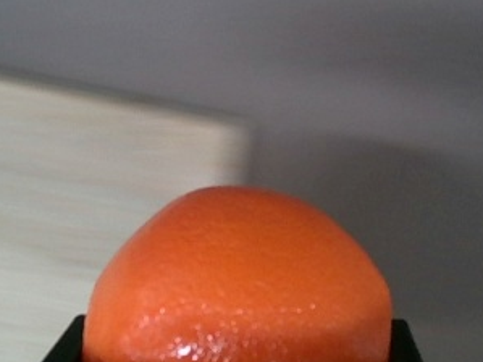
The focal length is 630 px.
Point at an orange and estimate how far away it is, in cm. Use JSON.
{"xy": [236, 324], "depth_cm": 12.1}
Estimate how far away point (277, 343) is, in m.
0.121
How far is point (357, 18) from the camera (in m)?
0.235
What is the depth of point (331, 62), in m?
0.240
